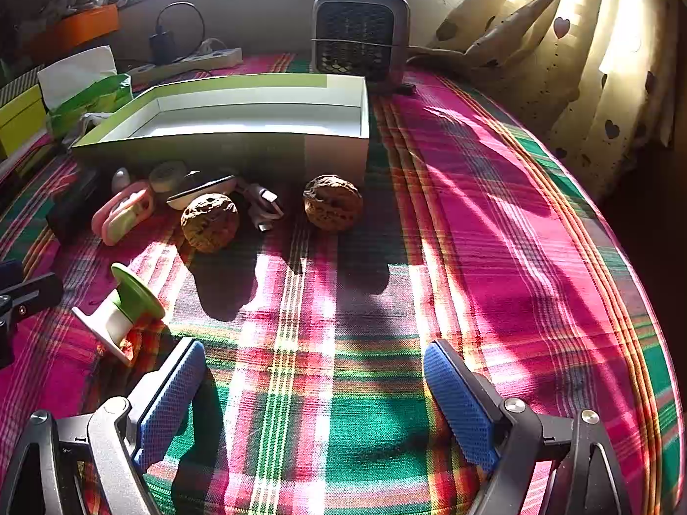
If a person carried the walnut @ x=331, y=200 to the plaid cloth @ x=314, y=451, would they be moving it farther from the camera or closer to the camera?
Answer: closer
Is the walnut narrow enough to fit between fingers with a 60 mm opening?
Answer: yes
To bring the walnut over to the plaid cloth @ x=314, y=451, does the robot need to move it down or up in the image?
Answer: down
